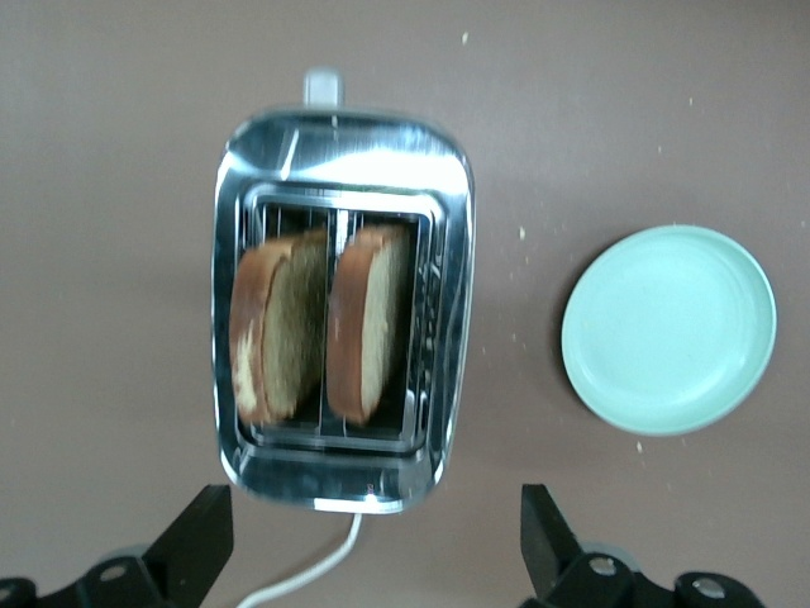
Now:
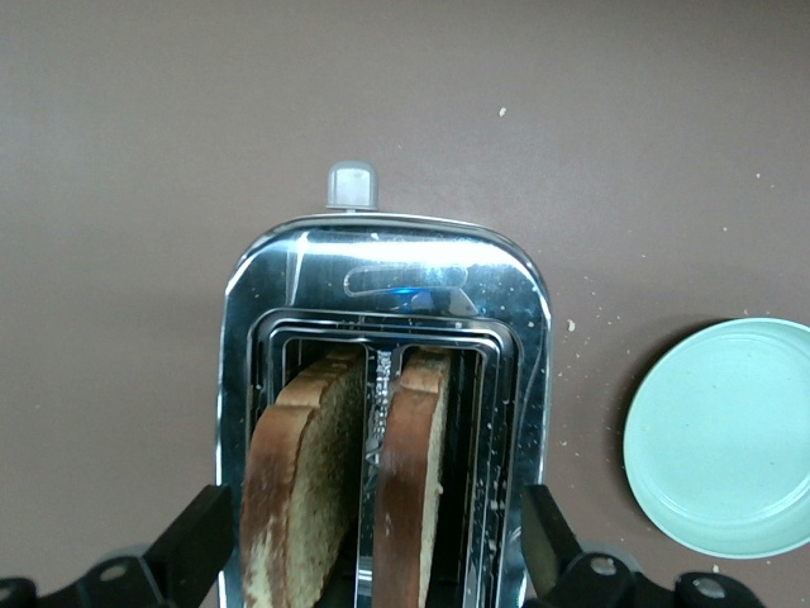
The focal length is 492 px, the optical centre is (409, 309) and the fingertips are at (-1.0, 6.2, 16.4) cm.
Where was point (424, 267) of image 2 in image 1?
[373, 146]
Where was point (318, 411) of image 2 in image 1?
[290, 257]
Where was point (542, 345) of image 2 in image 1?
[464, 210]
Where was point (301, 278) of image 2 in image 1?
[277, 153]
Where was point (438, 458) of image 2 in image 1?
[383, 301]
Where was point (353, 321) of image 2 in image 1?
[317, 189]
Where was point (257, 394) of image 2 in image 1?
[243, 247]
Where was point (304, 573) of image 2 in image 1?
[279, 379]
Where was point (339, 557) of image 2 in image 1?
[310, 398]
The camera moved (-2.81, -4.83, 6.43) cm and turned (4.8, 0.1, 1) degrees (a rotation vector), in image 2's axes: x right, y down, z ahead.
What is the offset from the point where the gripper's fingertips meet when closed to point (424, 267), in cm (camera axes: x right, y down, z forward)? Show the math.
In image 1: (373, 146)
Lens distortion: small
Corrected for the turn = (373, 146) rotated by (-4.8, -0.1, -1) degrees = (371, 191)
Parallax in y = 191 − 267 = -76 px
Pixels from centre = 191 − 309 = -118 px
Depth = (focal length × move down − pixels from centre × move ahead) ÷ parallax = (492 × (-4.83) − (-118) × 6.43) ÷ (-76) = (-2376.36 − (-758.74)) ÷ (-76) = -1617.62 ÷ (-76) = 21.3 cm
Right of the camera = (x − centre x) × depth ÷ focal length = (424 − 409) × 21.3 ÷ 492 = 0.6 cm
Down from the camera = (y − centre y) × depth ÷ focal length = (267 − 309) × 21.3 ÷ 492 = -1.8 cm
Offset = (right, down, depth) − fingertips = (0.6, -1.8, 21.3) − (-1.0, 6.2, 16.4) = (1.6, -8.0, 4.9) cm
Is that point where the fingertips would close? no
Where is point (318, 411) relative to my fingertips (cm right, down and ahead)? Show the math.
In image 1: (290, 257)
Lens distortion: small
Corrected for the turn = (290, 257) rotated by (-4.8, -0.1, -1) degrees = (289, 300)
Parallax in y = 300 − 411 = -111 px
Pixels from centre = 300 − 309 = -9 px
Depth = (focal length × move down − pixels from centre × move ahead) ÷ parallax = (492 × (-4.83) − (-9) × 6.43) ÷ (-111) = (-2376.36 − (-57.87)) ÷ (-111) = -2318.49 ÷ (-111) = 20.9 cm
Right of the camera = (x − centre x) × depth ÷ focal length = (318 − 409) × 20.9 ÷ 492 = -3.9 cm
Down from the camera = (y − centre y) × depth ÷ focal length = (411 − 309) × 20.9 ÷ 492 = 4.3 cm
Offset = (right, down, depth) − fingertips = (-3.9, 4.3, 20.9) − (-1.0, 6.2, 16.4) = (-2.9, -1.9, 4.5) cm
Is that point where the fingertips would close? no
